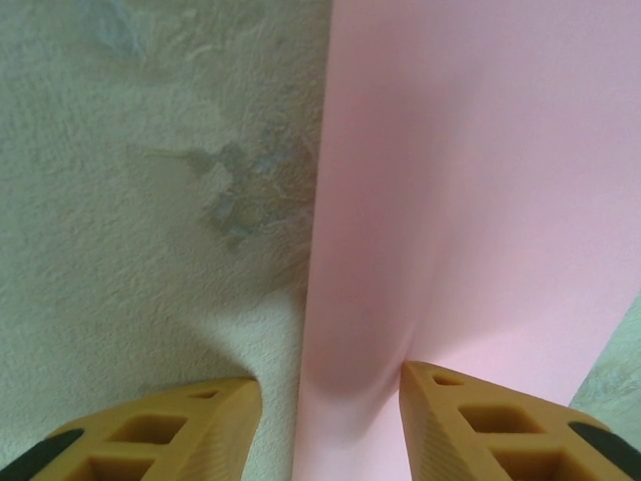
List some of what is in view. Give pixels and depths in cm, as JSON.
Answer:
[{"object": "pink paper", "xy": [470, 181], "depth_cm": 7.1}]

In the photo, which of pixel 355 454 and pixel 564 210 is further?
pixel 355 454

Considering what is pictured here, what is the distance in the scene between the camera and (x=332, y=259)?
72mm

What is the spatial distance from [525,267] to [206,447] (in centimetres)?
7.4

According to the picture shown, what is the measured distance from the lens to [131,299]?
69mm

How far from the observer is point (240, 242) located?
0.220 feet

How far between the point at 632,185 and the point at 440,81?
0.053m

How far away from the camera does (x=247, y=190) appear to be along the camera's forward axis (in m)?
0.062

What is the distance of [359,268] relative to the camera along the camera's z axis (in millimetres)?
75

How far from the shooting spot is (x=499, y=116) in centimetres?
6.5

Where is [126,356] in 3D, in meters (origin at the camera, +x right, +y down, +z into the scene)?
(-0.037, 0.023, 0.076)

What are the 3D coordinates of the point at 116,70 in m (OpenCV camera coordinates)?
(-0.026, -0.021, 0.049)

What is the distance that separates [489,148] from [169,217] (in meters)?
0.055

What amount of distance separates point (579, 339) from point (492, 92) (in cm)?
8.1

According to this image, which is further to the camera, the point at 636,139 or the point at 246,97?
the point at 636,139

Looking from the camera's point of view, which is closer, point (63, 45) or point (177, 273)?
point (63, 45)

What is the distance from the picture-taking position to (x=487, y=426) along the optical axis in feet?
0.238

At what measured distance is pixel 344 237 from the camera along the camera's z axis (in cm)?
7.1
